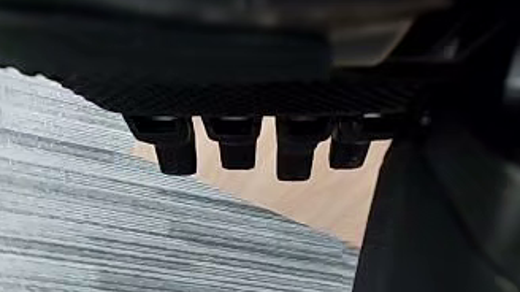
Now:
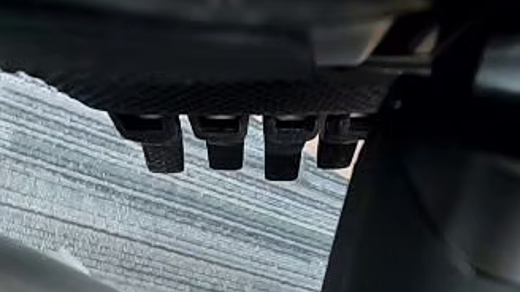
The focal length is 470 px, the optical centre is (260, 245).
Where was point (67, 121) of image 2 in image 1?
[140, 254]
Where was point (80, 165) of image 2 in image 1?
[156, 291]
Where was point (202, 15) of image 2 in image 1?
on the gripper
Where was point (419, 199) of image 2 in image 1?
on the gripper
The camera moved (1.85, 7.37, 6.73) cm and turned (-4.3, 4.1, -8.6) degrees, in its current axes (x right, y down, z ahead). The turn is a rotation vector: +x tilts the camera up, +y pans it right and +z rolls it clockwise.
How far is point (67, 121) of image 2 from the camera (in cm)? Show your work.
In image 1: (140, 254)
Lens distortion: small
Without the rotation = (140, 254) rotated by (4.3, -4.1, 8.6) degrees = (106, 198)
Disparity in y = 198 - 121 = 77 px
Pixels from centre = 198 - 245 = -47 px
Depth = (focal length * move down - pixels from centre * move ahead) / disparity = (470 * 7.37 - (-47) * 6.73) / 77 = (3463.9 - (-316.31)) / 77 = 3780.21 / 77 = 49.1 cm
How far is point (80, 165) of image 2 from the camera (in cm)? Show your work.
In image 1: (156, 291)
Lens distortion: small
Without the rotation = (156, 291) rotated by (4.3, -4.1, 8.6) degrees = (117, 237)
Disparity in y = 237 - 165 = 72 px
Pixels from centre = 237 - 245 = -8 px
Depth = (focal length * move down - pixels from centre * move ahead) / disparity = (470 * 7.37 - (-8) * 6.73) / 72 = (3463.9 - (-53.84)) / 72 = 3517.74 / 72 = 48.9 cm
